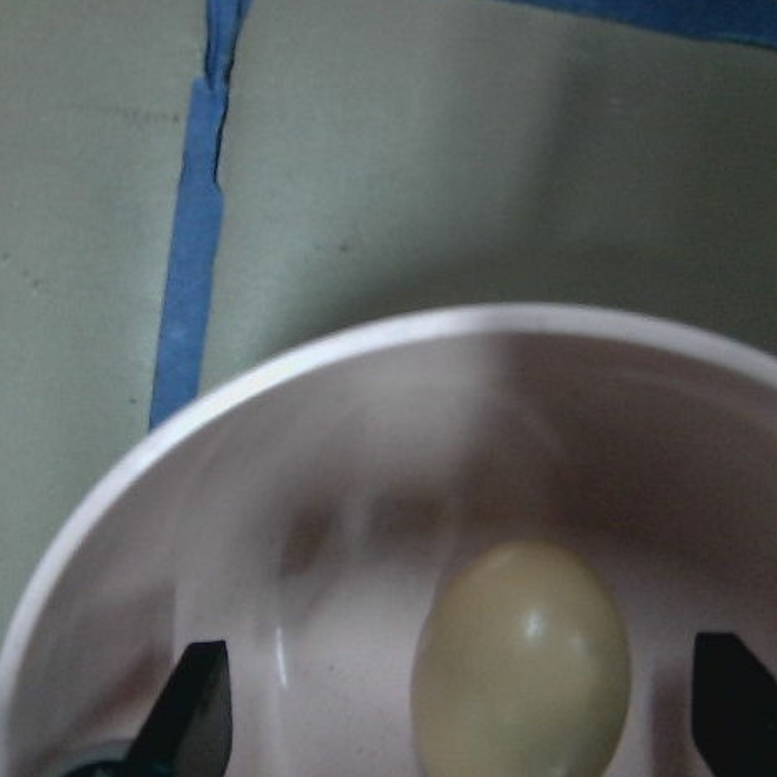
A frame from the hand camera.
### Which way, and how far, should the hand shift sideways to be centered on the egg (centimetres)? No need to be exact.
Estimate: 1 cm right.

### I want to know how far the egg is from the camera. Give it in centimetres. No need to be exact.
Roughly 14 cm.

